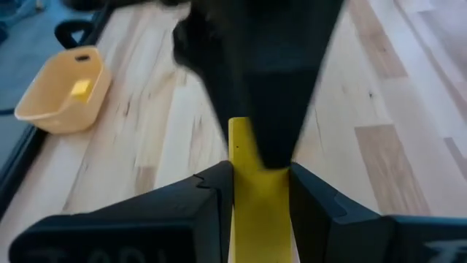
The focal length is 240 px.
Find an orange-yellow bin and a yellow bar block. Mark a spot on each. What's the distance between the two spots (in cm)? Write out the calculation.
Orange-yellow bin: at (55, 90), depth: about 42.6 cm
Yellow bar block: at (261, 218), depth: about 10.2 cm
Gap in the image plane: about 35.8 cm
Depth gap = 42.6 - 10.2 = 32.4 cm
Total distance = sqrt(gap in the image plane^2 + depth gap^2) = sqrt(35.8^2 + 32.4^2) = 48.3 cm
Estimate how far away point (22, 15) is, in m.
2.967
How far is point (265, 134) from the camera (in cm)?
8.5
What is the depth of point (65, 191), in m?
0.336
